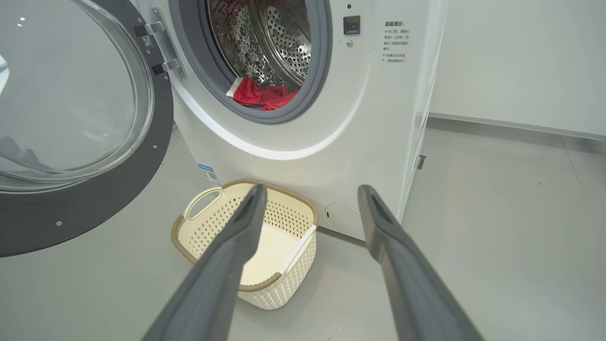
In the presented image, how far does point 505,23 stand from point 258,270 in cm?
91.4

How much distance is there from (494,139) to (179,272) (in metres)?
1.077

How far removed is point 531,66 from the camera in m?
0.625

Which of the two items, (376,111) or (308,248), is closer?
(376,111)

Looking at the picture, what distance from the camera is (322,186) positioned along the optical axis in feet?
1.596

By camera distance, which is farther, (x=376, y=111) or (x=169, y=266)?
(x=169, y=266)

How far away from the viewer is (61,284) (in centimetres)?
59.2

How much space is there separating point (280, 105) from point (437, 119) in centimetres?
80.0

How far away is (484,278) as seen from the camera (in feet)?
1.501

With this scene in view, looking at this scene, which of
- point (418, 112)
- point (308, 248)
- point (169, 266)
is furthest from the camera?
point (169, 266)

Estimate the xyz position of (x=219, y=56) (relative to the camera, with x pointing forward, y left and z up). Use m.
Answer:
(0.496, 0.179, 0.287)

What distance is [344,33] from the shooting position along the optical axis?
30.9cm

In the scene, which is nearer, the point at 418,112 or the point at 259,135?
the point at 418,112

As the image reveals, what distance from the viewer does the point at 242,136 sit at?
20.90 inches

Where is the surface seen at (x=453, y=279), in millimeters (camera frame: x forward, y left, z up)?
(466, -304, -181)

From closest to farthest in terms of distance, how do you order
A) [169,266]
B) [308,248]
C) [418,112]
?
[418,112]
[308,248]
[169,266]

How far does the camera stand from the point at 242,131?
0.524 m

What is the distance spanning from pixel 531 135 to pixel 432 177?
45.7 cm

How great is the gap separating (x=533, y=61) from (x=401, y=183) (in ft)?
2.065

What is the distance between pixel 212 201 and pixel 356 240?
36.3cm

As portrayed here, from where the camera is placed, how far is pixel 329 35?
1.061 feet

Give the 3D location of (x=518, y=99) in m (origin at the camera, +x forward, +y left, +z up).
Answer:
(0.687, -0.658, 0.278)

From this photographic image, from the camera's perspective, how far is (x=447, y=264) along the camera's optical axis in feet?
1.613
